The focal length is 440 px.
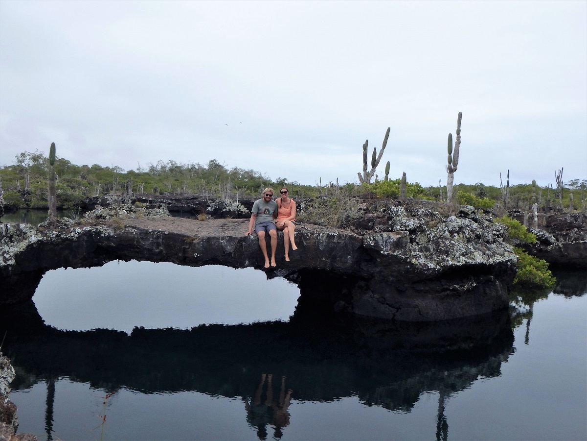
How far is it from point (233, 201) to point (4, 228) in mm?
35937

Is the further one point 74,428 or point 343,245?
point 343,245

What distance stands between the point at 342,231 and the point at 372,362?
346cm

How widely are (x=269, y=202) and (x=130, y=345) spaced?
15.4 feet

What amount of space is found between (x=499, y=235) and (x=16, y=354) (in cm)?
1343

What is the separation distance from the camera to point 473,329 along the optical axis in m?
11.8

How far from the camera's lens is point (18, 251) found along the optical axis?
33.9 ft

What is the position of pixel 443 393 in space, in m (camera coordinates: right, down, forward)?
(2.87, 3.30, 8.42)

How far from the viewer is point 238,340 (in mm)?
10883

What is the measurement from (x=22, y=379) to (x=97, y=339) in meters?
2.39

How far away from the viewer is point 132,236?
1088cm

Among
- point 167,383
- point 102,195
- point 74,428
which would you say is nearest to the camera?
point 74,428

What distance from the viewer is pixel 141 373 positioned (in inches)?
351

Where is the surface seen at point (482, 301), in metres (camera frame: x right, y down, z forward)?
(5.49, 2.35, 12.80)

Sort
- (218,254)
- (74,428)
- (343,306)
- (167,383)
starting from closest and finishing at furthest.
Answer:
(74,428) < (167,383) < (218,254) < (343,306)

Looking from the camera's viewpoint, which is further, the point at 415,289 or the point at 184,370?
the point at 415,289

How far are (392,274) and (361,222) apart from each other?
174 cm

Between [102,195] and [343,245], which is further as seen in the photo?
[102,195]

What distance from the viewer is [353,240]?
444 inches

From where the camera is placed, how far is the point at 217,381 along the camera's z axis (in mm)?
8609

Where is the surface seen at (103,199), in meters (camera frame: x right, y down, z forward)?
(-19.73, -2.21, 45.75)

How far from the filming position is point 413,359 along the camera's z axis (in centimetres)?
999

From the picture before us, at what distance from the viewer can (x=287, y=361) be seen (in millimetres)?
9664
